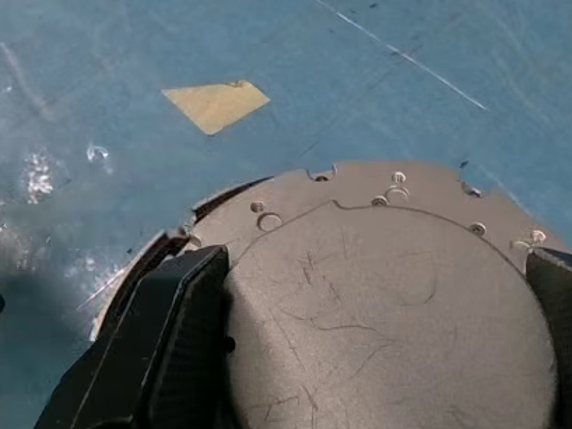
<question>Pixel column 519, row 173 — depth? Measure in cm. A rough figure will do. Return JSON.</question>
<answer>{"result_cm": 16}</answer>
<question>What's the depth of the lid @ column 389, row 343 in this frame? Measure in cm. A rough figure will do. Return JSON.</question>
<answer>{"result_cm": 9}</answer>
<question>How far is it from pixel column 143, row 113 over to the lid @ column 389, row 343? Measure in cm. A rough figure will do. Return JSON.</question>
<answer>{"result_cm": 13}</answer>
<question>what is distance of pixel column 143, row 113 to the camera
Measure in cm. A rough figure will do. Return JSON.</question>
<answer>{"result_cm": 19}</answer>
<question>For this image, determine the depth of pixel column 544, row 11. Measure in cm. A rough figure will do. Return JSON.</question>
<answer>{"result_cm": 19}</answer>
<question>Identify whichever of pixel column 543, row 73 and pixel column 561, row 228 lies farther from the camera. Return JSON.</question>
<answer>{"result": "pixel column 543, row 73"}</answer>
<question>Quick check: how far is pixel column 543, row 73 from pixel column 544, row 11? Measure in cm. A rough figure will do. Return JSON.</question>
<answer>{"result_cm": 3}</answer>
